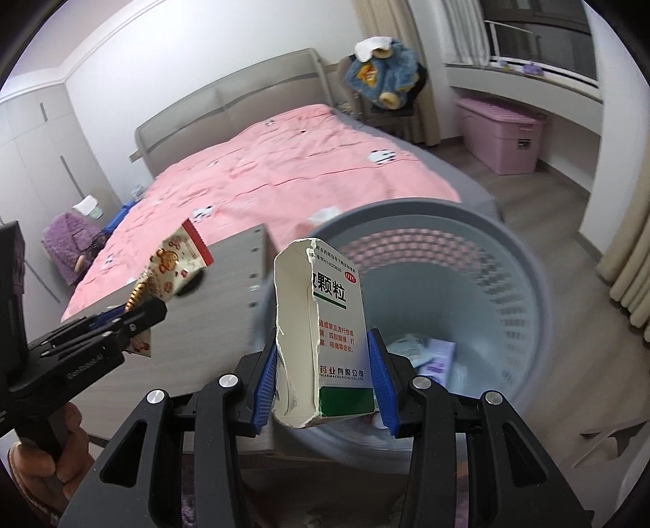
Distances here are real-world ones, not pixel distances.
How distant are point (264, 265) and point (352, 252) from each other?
11.0 cm

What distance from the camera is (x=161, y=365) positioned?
23.3cm

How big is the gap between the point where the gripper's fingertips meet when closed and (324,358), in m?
0.038

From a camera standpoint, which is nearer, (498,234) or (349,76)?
(498,234)

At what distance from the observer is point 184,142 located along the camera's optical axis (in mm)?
1796

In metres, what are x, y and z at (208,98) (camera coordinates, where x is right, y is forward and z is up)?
(-1.047, 1.649, 1.557)

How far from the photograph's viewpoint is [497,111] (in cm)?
111.8

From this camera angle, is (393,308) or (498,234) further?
(393,308)

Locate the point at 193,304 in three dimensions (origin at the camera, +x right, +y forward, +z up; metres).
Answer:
(-0.172, 0.291, -0.041)

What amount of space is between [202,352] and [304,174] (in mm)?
521

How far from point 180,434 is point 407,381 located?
0.081 meters

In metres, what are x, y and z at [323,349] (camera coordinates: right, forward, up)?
(-0.001, 0.092, -0.029)

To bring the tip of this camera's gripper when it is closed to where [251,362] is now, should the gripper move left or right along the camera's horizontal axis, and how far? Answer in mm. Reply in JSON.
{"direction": "left", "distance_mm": 30}

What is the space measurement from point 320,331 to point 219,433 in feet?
0.177

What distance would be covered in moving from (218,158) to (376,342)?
157.4cm

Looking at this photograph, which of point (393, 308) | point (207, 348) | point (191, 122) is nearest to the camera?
point (207, 348)

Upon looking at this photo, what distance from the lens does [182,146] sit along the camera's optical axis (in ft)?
5.936

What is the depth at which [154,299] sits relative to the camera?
0.156m

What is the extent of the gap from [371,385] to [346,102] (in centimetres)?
245.4

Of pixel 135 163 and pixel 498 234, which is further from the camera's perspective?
pixel 135 163

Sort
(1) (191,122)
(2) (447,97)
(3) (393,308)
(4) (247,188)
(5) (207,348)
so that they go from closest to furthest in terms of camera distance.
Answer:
(5) (207,348)
(3) (393,308)
(4) (247,188)
(2) (447,97)
(1) (191,122)

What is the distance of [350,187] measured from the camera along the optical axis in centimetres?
53.7

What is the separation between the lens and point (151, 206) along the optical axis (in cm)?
110.7

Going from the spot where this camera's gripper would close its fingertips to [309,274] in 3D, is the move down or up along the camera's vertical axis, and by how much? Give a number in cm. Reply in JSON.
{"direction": "up", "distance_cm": 3.5}

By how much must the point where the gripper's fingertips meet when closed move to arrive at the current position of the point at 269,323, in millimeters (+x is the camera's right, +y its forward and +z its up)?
(-51, 85, -9)

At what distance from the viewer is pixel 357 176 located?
57.0cm

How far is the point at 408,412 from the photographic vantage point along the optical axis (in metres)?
0.065
